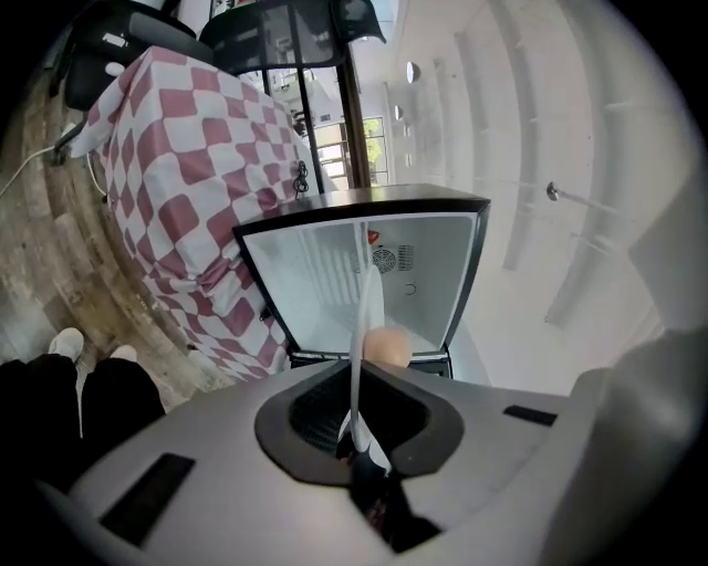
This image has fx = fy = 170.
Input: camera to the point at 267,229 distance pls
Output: around 26.7 centimeters
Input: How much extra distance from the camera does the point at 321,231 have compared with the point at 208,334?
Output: around 14.7 centimeters
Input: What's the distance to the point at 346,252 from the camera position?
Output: around 50.8 centimeters
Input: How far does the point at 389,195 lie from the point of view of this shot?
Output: around 26.7 centimeters
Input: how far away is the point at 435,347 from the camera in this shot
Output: around 41.9 centimeters
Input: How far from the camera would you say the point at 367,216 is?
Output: around 24.0 centimeters
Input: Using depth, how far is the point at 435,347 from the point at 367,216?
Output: around 39.3 centimeters
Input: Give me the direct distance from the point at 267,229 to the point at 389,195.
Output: around 22.2 centimeters
